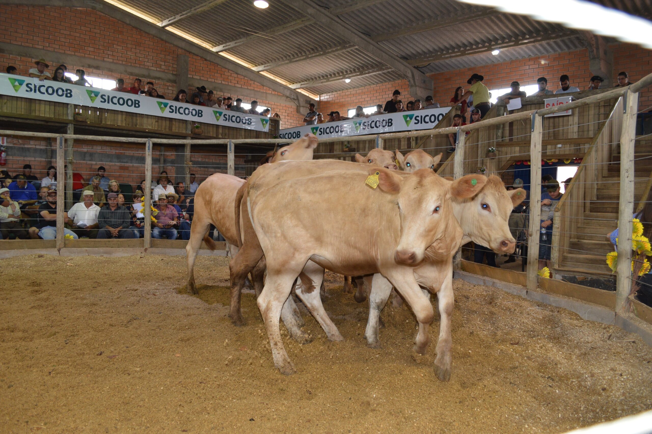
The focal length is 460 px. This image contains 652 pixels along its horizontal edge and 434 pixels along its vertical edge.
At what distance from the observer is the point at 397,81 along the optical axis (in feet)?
65.2

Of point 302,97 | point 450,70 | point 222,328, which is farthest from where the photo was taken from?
point 302,97

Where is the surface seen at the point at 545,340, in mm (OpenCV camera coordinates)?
(1934, 1087, 4051)

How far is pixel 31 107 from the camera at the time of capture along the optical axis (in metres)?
12.3

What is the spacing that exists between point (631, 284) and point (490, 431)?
98.9 inches

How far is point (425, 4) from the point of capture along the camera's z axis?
13.7m

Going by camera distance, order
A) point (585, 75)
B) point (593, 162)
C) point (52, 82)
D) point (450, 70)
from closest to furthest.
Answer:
point (593, 162)
point (52, 82)
point (585, 75)
point (450, 70)

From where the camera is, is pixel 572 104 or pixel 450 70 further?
pixel 450 70

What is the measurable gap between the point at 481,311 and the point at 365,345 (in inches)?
63.4

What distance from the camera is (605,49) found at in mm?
14664

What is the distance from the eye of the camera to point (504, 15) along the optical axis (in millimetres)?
13492

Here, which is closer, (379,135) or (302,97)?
(379,135)

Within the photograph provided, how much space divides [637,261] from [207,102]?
594 inches

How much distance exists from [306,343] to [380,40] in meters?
14.3

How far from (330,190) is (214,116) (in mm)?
12898

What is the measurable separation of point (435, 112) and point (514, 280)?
760cm

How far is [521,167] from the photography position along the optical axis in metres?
11.1

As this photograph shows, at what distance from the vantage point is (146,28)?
17.5 metres

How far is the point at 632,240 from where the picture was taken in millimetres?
4145

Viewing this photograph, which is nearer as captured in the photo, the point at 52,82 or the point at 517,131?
the point at 517,131

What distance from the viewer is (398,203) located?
3324mm

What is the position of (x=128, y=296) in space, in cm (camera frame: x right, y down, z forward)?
(-244, 98, 570)

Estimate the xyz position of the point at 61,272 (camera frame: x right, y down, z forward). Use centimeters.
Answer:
(-404, 85, 702)
